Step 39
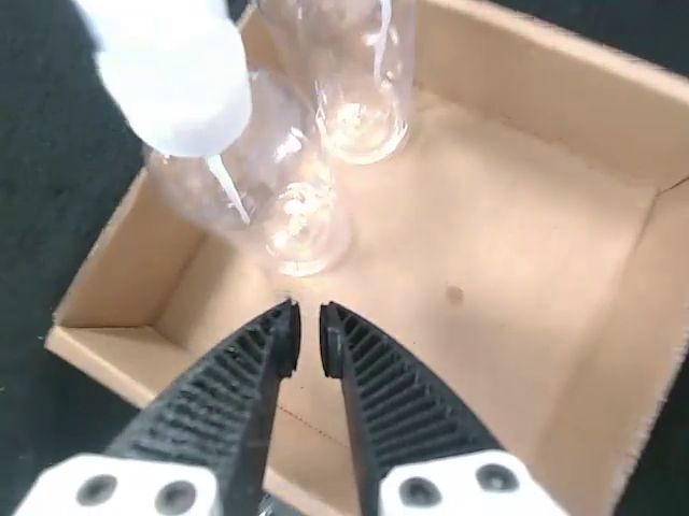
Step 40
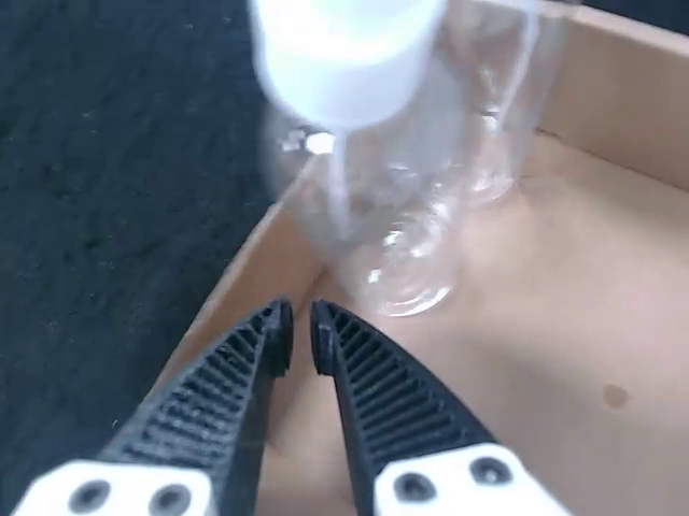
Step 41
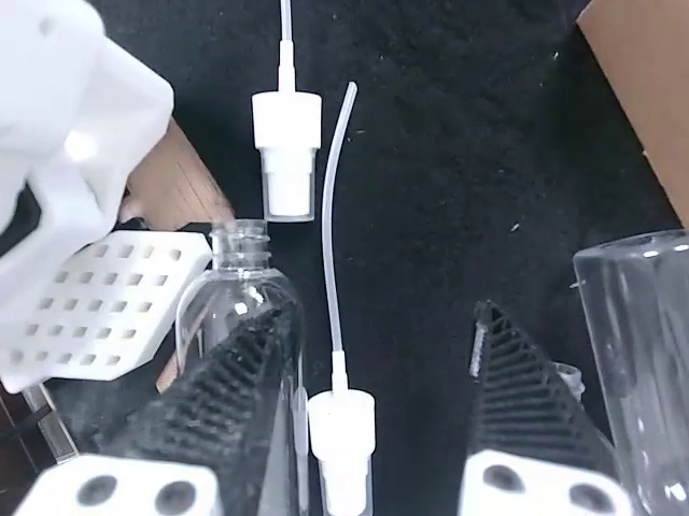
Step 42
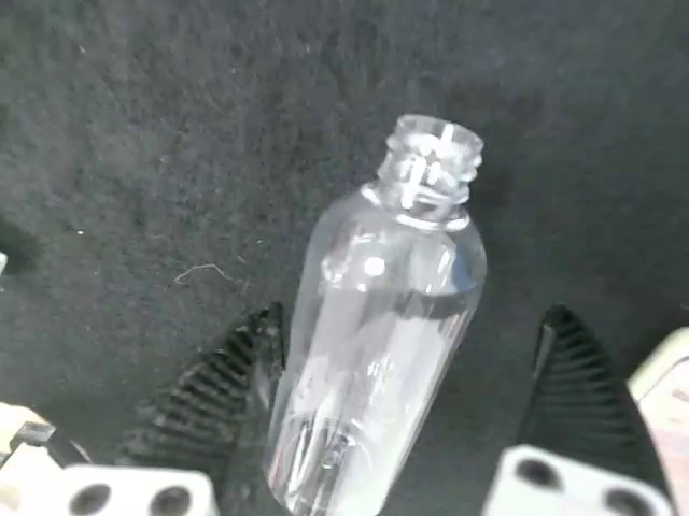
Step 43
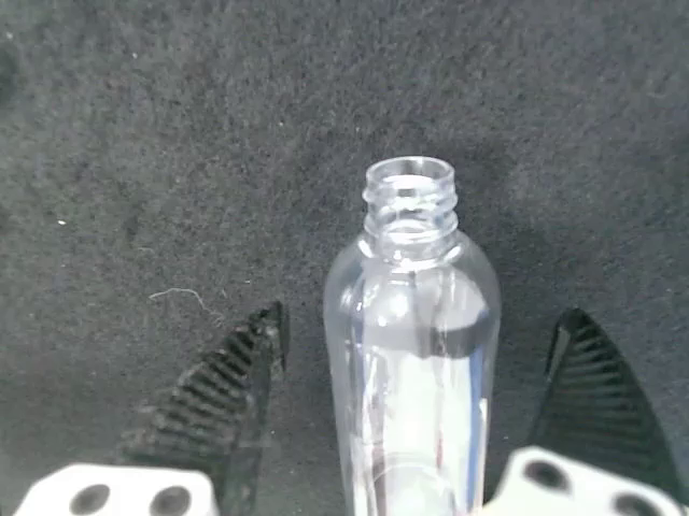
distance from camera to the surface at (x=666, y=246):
13.0cm
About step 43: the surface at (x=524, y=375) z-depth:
15.0cm
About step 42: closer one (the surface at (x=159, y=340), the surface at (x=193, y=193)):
The surface at (x=193, y=193)
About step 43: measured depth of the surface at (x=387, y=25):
11.0cm
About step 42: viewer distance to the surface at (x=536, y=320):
14.5cm
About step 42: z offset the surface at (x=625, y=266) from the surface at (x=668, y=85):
2.1cm
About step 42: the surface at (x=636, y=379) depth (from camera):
15.0cm
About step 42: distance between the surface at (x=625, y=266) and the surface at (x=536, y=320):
2.8cm
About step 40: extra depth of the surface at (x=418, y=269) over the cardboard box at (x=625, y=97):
2.7cm
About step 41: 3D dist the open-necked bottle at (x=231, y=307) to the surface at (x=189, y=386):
6.3cm
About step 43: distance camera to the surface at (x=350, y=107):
11.9cm
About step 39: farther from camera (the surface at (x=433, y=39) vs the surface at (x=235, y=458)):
The surface at (x=433, y=39)
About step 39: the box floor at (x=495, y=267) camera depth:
18.6cm
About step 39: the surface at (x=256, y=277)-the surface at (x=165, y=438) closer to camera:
The surface at (x=165, y=438)
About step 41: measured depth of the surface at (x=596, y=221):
17.9cm
